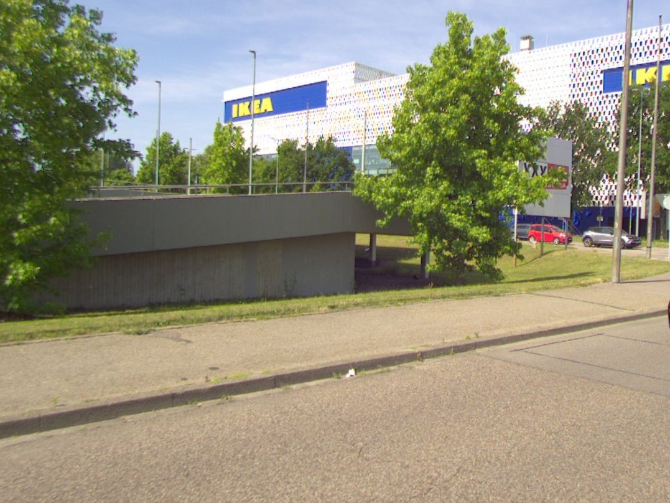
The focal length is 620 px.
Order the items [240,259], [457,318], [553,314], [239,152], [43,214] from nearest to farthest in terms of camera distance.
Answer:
[457,318]
[553,314]
[43,214]
[240,259]
[239,152]

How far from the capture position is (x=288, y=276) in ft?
64.0

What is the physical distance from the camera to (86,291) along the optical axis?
15.6 metres

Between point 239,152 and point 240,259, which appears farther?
point 239,152

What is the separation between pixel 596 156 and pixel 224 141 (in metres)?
45.7

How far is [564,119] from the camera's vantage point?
77.6 m

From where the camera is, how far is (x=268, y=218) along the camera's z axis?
708 inches

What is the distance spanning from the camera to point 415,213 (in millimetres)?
18701

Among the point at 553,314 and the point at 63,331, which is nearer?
the point at 63,331

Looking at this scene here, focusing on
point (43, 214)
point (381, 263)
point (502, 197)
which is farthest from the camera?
point (381, 263)

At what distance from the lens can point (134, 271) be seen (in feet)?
53.5

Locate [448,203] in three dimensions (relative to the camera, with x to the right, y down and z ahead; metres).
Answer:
(3.51, -1.43, 18.86)

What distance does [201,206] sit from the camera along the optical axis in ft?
54.2

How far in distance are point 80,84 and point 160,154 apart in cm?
6623

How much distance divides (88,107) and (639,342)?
31.2ft

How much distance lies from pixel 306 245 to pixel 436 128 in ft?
18.2

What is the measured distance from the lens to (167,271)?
55.5 ft

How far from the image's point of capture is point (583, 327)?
9.37m

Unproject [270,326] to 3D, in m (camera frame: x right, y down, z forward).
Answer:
(-0.82, 0.95, 8.20)

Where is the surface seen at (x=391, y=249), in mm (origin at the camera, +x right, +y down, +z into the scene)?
(3885, -107, 41768)

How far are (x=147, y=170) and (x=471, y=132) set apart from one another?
202 feet

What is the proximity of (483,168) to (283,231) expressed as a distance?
6074mm
